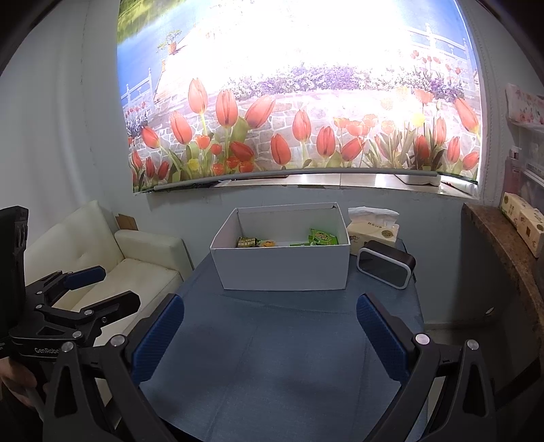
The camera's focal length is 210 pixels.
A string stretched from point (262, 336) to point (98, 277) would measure 29.4 centimeters.
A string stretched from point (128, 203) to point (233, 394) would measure 122.5 centimeters.
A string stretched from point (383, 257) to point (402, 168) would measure 34.8 centimeters.
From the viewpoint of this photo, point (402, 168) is 54.4 centimeters away.
